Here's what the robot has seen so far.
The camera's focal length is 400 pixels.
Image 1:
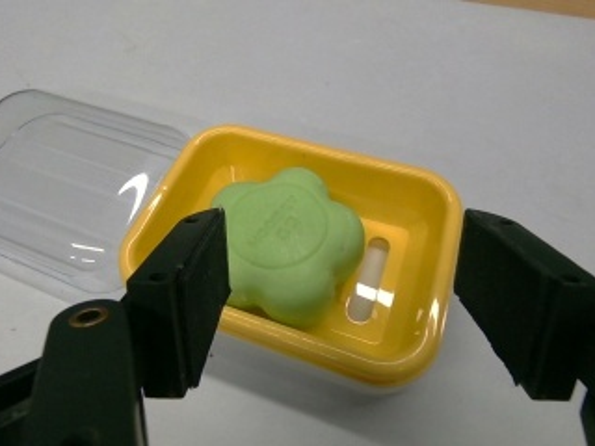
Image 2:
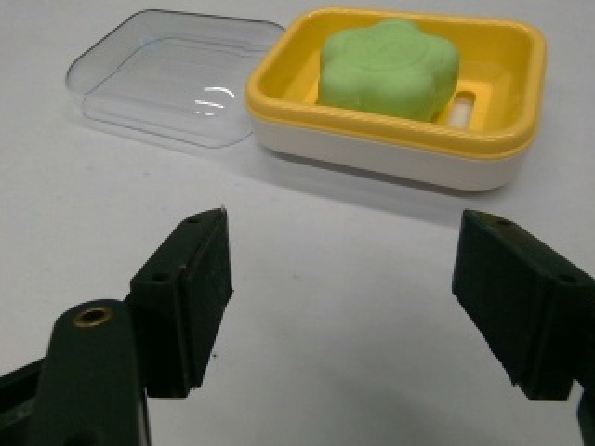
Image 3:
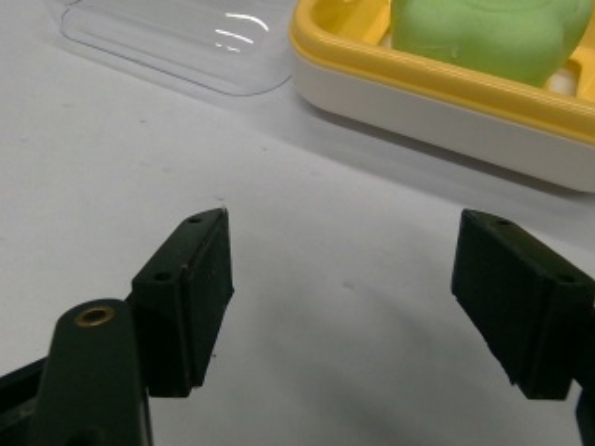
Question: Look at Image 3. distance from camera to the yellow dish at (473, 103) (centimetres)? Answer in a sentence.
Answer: In camera coordinates, the yellow dish at (473, 103) has a depth of 12.1 centimetres.

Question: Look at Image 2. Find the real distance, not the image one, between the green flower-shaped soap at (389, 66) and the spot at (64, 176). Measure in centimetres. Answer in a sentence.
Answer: The estimated distance from the spot at (64, 176) to the green flower-shaped soap at (389, 66) is 18.5 centimetres.

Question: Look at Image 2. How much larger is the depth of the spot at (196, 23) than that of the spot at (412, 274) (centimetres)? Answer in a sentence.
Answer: Depth-wise, the spot at (196, 23) exceeds the spot at (412, 274) by 15.0 centimetres.

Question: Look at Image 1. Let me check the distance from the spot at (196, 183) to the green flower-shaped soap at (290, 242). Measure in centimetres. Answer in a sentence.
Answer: The direct distance between the spot at (196, 183) and the green flower-shaped soap at (290, 242) works out to 7.0 centimetres.

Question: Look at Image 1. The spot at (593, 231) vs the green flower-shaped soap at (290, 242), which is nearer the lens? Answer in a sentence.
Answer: Between the spot at (593, 231) and the green flower-shaped soap at (290, 242), the one closer to the camera is the green flower-shaped soap at (290, 242).

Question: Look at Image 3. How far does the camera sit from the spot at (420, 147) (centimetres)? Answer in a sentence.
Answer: The camera's distance to the spot at (420, 147) comes out to 15.2 centimetres.

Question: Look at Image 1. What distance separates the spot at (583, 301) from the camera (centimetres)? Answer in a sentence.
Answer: The depth at the spot at (583, 301) is 6.7 centimetres.

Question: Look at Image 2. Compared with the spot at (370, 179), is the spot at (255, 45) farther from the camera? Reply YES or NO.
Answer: YES

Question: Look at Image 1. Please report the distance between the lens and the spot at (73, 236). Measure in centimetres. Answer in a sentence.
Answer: The depth at the spot at (73, 236) is 21.3 centimetres.

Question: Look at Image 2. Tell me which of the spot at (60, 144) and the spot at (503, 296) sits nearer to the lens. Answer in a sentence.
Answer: When the spot at (60, 144) and the spot at (503, 296) are compared by distance to the camera, the closer is the spot at (503, 296).

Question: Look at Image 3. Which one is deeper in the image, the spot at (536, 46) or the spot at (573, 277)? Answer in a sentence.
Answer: In terms of distance to the camera, between the spot at (573, 277) and the spot at (536, 46) the larger belongs to the spot at (536, 46).

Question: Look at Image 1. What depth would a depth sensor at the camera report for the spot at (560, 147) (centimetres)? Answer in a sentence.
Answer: The depth at the spot at (560, 147) is 22.3 centimetres.

